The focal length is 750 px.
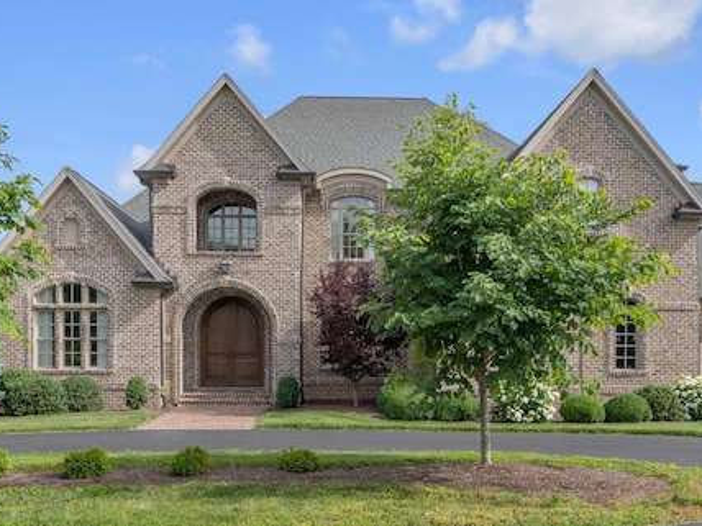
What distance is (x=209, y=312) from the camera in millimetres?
22907

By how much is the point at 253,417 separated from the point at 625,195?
39.8ft

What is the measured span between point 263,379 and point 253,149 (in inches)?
273

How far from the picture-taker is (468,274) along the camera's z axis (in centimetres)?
1022

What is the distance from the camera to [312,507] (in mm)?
9113

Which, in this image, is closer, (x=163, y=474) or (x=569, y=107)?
(x=163, y=474)

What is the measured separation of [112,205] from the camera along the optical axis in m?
23.7

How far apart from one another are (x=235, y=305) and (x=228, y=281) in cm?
128

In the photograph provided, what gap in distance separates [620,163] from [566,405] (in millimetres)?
7378

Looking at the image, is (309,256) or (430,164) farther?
(309,256)

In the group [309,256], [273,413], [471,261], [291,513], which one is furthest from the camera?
[309,256]

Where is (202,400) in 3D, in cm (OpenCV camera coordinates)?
(-434, 403, 2189)

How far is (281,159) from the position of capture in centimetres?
2184

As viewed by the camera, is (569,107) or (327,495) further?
(569,107)

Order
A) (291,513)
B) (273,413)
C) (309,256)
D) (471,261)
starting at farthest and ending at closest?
(309,256) > (273,413) > (471,261) > (291,513)

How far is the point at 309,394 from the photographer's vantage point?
887 inches

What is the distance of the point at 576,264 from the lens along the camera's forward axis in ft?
31.0

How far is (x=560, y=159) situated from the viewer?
1085 cm

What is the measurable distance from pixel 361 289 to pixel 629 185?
8275 mm

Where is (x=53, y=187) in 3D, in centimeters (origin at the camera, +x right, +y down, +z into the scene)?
(-825, -209, 2071)

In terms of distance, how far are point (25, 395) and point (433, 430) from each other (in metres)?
10.9

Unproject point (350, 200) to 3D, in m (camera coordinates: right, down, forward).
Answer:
(-0.03, -1.92, 23.05)

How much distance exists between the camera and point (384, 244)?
1038 cm
